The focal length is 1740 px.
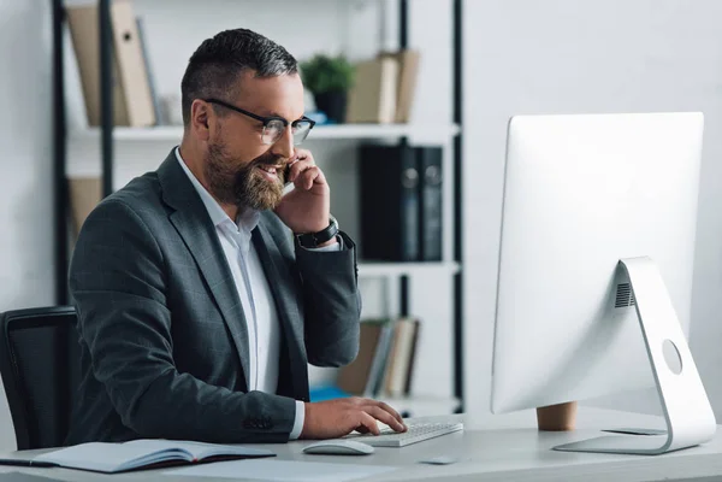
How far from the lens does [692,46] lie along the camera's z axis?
5.94 metres

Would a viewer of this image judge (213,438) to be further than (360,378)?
No

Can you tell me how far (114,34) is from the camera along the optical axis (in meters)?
4.61

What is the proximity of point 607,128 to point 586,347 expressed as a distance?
1.02ft

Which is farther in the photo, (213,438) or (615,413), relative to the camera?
(615,413)

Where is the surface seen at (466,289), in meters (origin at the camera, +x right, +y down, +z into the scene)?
(0.34, 0.16, 5.68)

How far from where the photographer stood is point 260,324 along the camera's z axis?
121 inches

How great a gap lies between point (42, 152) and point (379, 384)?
1212 mm

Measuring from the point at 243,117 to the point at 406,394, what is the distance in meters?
2.46

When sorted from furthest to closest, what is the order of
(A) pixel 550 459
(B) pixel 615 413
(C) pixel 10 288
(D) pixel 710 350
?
(D) pixel 710 350, (C) pixel 10 288, (B) pixel 615 413, (A) pixel 550 459

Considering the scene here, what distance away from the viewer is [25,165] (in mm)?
4841

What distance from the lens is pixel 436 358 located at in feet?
18.7

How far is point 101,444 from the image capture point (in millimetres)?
2314

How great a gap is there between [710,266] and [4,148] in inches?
98.7

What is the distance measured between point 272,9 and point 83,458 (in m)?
3.24

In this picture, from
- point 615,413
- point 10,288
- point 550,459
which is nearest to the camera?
point 550,459

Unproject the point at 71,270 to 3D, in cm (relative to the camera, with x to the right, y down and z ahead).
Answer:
(-46, 5, 277)

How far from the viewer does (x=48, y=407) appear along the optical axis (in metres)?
3.01

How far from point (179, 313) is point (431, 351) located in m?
2.98

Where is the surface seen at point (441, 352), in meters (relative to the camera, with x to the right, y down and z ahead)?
(0.26, 0.36, 5.71)

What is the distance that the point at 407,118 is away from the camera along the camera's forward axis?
16.9 feet

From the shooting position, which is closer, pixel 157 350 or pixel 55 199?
pixel 157 350

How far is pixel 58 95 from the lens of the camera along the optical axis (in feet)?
16.0
